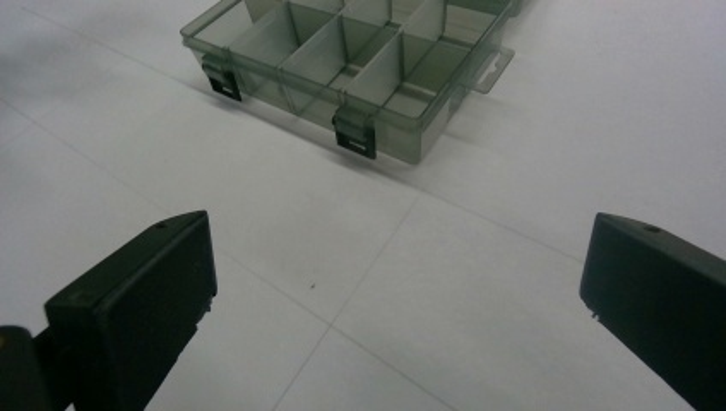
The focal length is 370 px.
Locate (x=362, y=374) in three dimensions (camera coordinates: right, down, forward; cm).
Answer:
(0.0, 7.8, 17.2)

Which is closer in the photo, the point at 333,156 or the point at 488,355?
the point at 488,355

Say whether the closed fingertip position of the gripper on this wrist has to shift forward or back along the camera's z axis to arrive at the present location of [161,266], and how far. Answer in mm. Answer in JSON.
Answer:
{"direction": "back", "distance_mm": 43}

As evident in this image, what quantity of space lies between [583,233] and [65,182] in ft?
1.093

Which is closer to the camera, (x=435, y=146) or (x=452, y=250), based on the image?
(x=452, y=250)

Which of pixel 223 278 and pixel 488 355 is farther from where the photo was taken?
pixel 223 278

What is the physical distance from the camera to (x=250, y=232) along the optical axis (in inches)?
8.67

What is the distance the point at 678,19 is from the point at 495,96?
0.507 ft

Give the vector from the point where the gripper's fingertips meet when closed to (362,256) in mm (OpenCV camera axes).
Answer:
(-9, 21, 91)

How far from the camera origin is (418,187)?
22.1cm

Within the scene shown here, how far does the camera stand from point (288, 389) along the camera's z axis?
0.566ft

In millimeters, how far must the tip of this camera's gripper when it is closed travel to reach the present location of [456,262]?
94

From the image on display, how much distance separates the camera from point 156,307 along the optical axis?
0.222ft

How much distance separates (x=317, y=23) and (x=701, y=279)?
0.873 ft

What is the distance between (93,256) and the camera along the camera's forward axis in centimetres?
22.5

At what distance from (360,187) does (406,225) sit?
1.50 inches

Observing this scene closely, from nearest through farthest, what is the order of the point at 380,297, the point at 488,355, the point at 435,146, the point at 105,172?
1. the point at 488,355
2. the point at 380,297
3. the point at 435,146
4. the point at 105,172

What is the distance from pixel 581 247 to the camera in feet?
0.625

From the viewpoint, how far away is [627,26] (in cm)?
27.3

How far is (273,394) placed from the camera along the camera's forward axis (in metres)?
0.172

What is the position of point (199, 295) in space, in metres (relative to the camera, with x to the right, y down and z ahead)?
(-0.036, 0.020, 0.082)

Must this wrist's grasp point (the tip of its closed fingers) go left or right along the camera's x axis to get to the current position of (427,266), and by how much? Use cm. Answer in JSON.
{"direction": "right", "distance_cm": 2.5}

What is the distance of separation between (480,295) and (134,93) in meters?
0.306

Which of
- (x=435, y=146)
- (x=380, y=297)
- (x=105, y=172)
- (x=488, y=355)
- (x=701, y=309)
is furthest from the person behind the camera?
(x=105, y=172)

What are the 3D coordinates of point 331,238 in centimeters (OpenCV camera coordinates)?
(-1.7, 1.9, 21.1)

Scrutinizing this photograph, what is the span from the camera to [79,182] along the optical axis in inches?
10.19

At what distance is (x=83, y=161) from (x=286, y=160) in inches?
6.14
